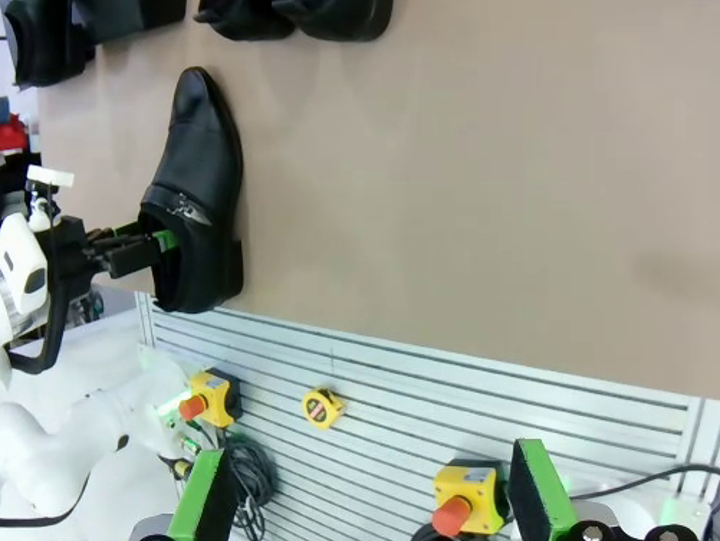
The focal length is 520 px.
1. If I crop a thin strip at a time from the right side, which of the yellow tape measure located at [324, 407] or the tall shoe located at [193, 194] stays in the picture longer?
The tall shoe.
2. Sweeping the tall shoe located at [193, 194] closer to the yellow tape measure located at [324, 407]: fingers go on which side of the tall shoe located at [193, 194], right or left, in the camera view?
Left.
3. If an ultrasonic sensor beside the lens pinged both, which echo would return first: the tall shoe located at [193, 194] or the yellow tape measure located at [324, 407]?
The tall shoe.
